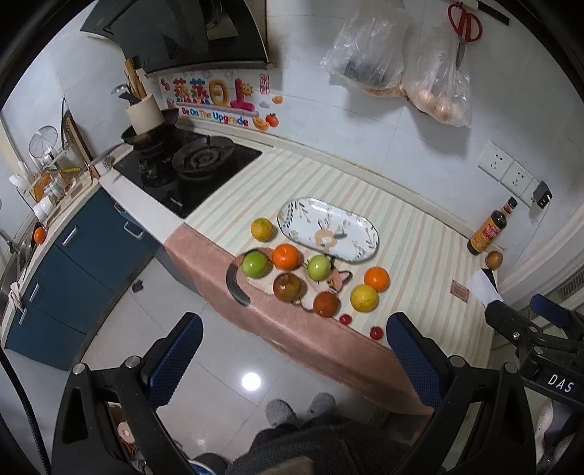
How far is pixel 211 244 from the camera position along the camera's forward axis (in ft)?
1.91

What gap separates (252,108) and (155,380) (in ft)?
3.03

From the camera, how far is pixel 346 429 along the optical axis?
0.32m

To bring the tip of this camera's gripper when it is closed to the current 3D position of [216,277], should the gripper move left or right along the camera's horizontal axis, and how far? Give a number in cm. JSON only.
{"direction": "left", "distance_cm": 19.2}

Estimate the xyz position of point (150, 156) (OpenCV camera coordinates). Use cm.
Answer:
(-65.8, -42.2, 81.7)

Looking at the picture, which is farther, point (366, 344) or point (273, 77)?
point (273, 77)

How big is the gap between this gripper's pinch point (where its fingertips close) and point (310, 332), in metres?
0.37

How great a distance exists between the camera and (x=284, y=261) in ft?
1.69

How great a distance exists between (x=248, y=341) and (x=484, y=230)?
122.8 centimetres

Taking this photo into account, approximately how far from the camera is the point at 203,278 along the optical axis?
0.54m

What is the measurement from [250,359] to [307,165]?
3.352 feet

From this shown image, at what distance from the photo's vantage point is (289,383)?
1.06m

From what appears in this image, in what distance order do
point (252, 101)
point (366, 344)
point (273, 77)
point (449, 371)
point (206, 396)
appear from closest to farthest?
point (449, 371) < point (366, 344) < point (273, 77) < point (252, 101) < point (206, 396)

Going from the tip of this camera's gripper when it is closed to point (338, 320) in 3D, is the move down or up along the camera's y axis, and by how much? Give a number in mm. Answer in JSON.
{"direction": "down", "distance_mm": 127}

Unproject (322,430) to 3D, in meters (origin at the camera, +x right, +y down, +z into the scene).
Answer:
(0.058, 0.360, 0.333)

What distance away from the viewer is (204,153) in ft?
2.57

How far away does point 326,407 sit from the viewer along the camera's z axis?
0.93m

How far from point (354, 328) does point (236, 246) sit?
0.36 m

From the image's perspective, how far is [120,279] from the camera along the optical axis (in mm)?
1190

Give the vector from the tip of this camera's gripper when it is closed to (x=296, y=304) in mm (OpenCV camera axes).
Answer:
(8, 93, 370)

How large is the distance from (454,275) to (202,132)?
1.20 metres

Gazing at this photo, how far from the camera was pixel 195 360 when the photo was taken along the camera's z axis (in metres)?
1.09

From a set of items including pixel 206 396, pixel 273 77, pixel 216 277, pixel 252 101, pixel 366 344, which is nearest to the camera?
pixel 366 344

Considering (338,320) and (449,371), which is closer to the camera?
(449,371)

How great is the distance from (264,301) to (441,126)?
2.150ft

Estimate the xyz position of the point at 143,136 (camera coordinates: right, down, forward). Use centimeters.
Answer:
(-65.4, -48.7, 72.7)
